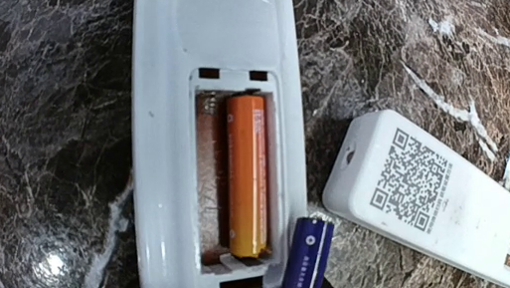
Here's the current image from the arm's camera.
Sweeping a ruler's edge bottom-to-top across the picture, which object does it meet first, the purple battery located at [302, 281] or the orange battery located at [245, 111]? The purple battery
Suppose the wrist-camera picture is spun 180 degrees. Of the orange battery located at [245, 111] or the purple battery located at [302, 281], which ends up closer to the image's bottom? The orange battery
